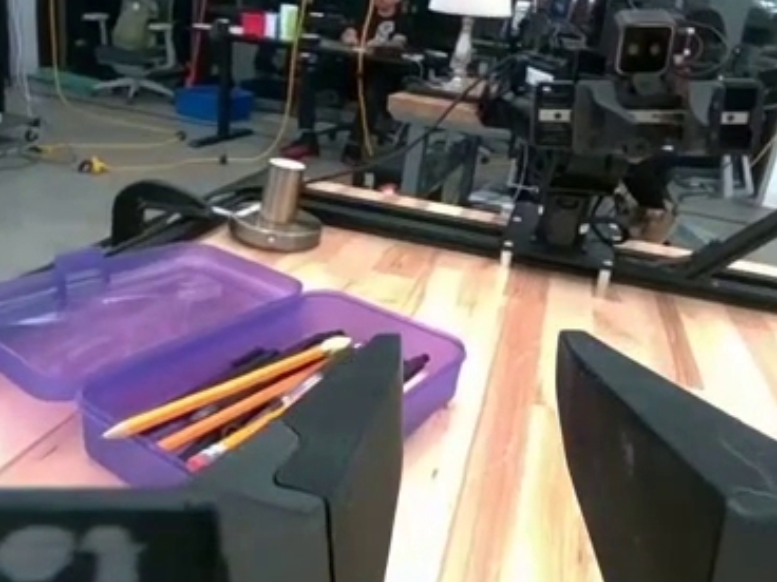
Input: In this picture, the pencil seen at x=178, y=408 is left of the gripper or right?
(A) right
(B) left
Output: (B)
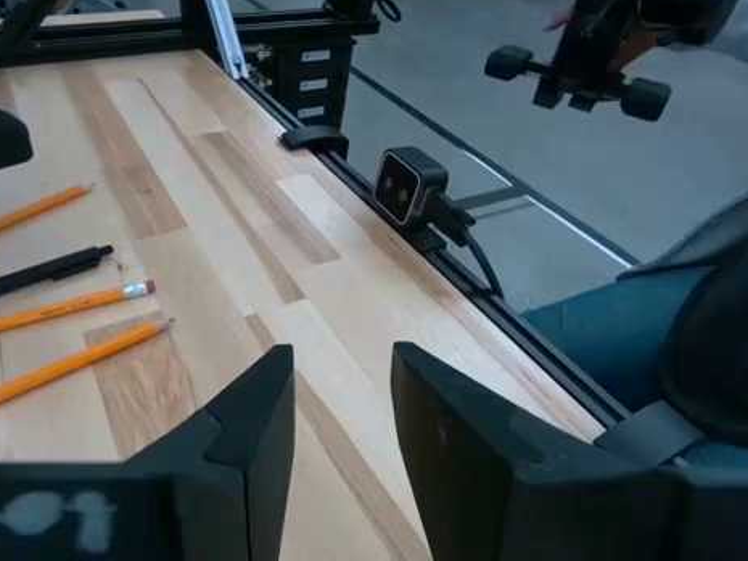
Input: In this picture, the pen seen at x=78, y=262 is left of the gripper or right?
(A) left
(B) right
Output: (A)
